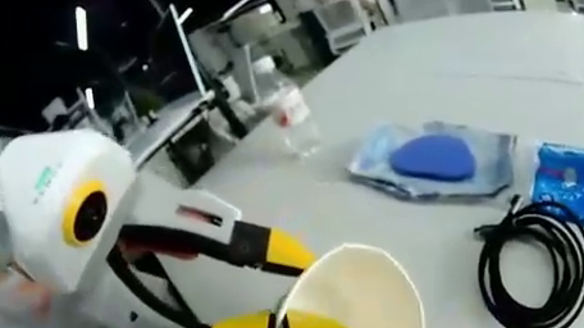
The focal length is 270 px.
Does `assert z(the plastic bottle at (279,94)) >= z(the white paper cup)` pass, with z the distance along the camera's optical axis?
yes
Reading the image from its top edge downward, does the white paper cup come after the plastic bottle at (279,94)?
yes
